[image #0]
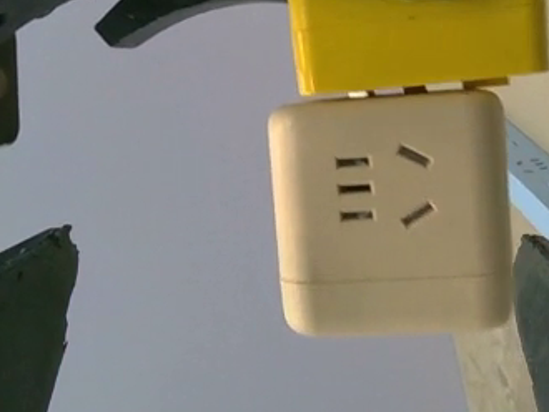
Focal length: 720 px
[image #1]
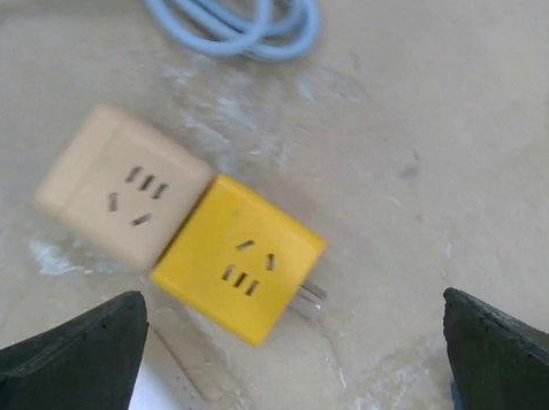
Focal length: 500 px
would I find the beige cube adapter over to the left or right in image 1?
Left.
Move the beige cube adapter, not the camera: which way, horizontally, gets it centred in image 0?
Left.
